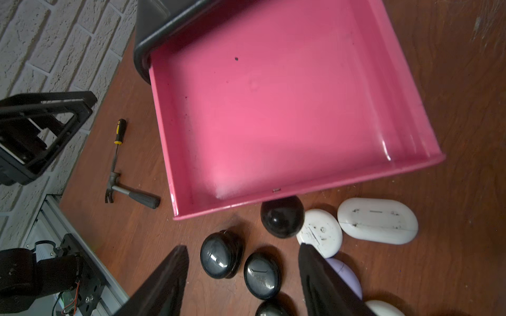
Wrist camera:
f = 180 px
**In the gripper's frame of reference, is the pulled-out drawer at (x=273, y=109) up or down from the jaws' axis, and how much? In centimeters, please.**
Go 5.5 centimeters up.

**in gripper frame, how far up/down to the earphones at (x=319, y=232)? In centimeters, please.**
Shift 7.2 centimeters down.

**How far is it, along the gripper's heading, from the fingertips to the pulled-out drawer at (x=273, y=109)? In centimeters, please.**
That'd be 8.1 centimeters.

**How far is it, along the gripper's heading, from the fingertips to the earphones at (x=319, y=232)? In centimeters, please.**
That'd be 7.9 centimeters.

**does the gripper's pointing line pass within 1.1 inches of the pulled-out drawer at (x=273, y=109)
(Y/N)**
N

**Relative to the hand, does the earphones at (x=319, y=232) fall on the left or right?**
The answer is right.

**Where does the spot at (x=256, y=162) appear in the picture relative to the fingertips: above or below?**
The spot at (x=256, y=162) appears above the fingertips in the picture.

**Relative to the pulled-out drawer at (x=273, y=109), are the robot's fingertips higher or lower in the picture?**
The robot's fingertips are lower in the picture.

